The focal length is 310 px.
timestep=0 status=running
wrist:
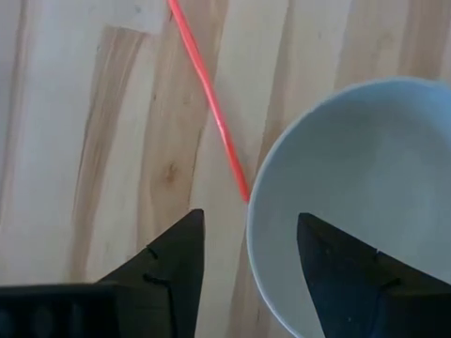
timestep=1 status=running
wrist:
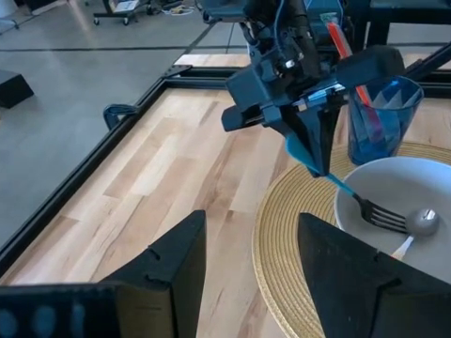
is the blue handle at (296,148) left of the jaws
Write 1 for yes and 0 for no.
0
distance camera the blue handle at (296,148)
Around 32.4 centimeters
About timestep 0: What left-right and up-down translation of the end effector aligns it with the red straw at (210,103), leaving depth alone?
Left: 2.3 centimeters, then up: 2.6 centimeters
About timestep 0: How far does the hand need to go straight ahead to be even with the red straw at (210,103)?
Around 13.0 centimeters
